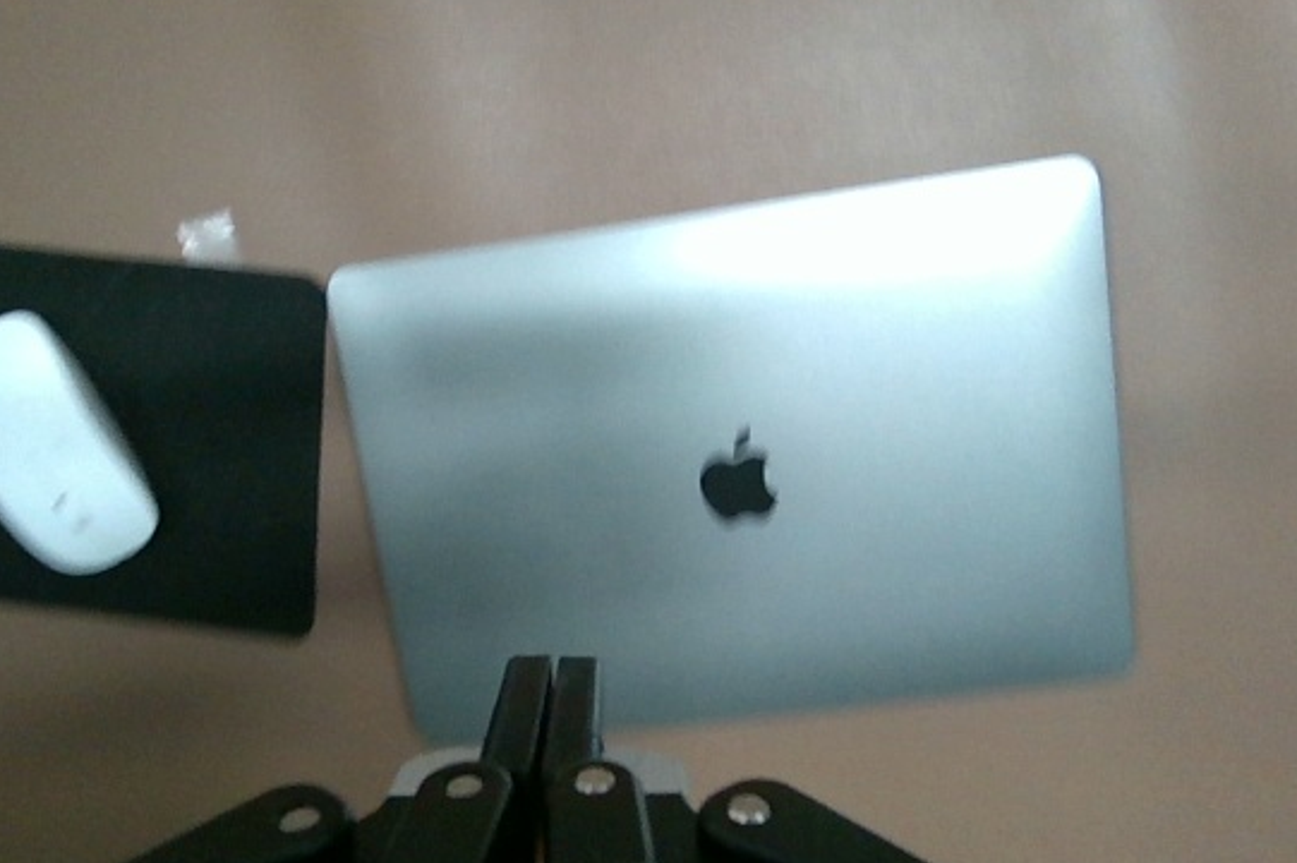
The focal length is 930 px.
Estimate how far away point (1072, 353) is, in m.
0.362
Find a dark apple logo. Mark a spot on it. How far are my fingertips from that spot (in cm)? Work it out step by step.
Where the fingertips would meet: pixel (555, 711), depth ≈ 16.4 cm
Dark apple logo: pixel (737, 492), depth ≈ 37.9 cm
Ahead = object depth - fingertip depth = 37.9 - 16.4 = 21.5 cm
Right of the fingertips ≈ 6.0 cm
Down from the fingertips ≈ -0.8 cm
Straight-line distance = sqrt(ahead^2 + right^2 + down^2) = sqrt(21.5^2 + 6.0^2 + (-0.8)^2) = 22.3 cm
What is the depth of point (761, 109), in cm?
36.0
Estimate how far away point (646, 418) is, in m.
0.376
